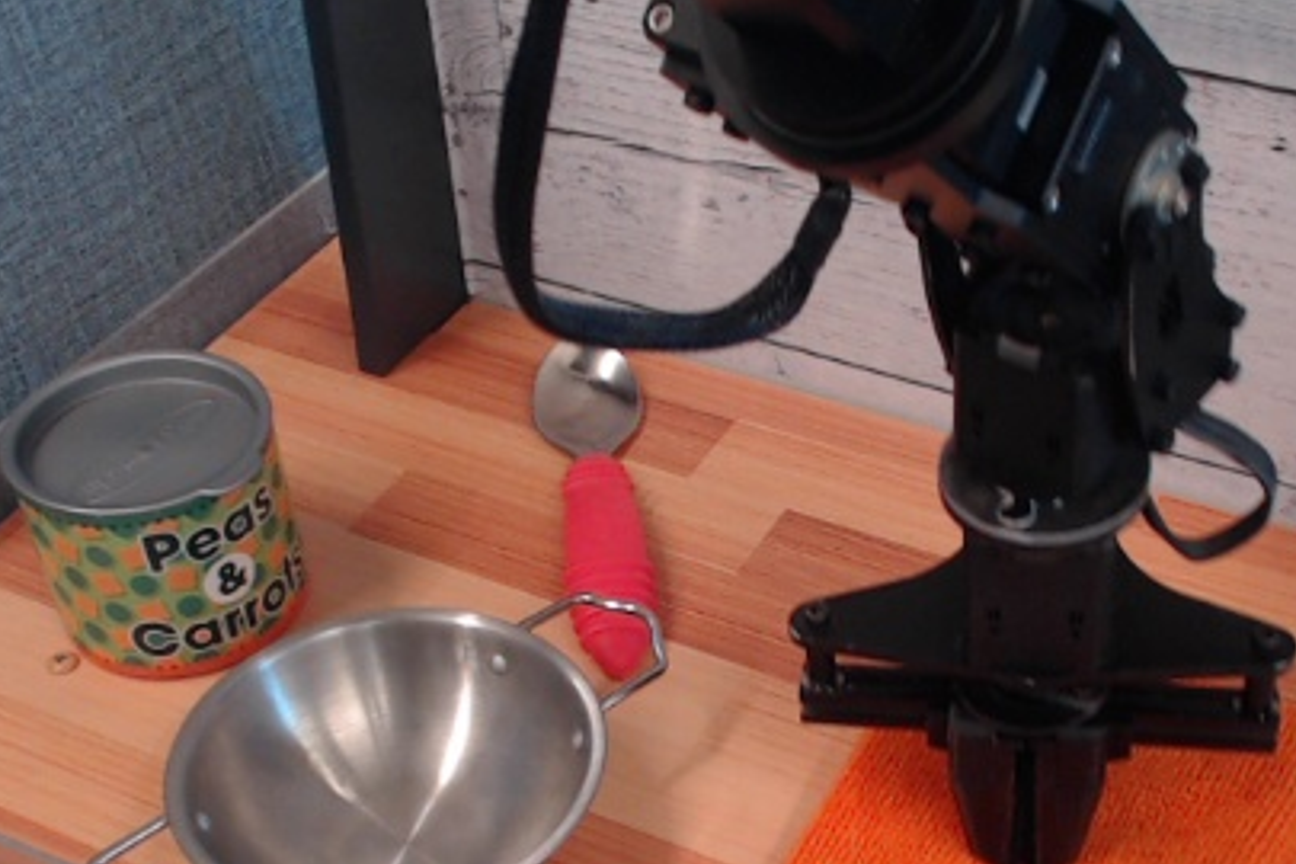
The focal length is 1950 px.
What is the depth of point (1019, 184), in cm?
28.2
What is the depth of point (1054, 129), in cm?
28.6
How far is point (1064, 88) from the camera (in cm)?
28.1
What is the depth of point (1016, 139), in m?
0.276
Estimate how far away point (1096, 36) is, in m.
0.283
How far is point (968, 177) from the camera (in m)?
0.273
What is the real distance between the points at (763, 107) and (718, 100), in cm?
1.9
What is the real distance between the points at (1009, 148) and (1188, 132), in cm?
4.8
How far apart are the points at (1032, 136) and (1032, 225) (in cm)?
1.3
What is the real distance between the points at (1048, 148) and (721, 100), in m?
0.049
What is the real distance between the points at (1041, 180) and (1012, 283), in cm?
3.5
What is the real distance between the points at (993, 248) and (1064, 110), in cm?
2.3
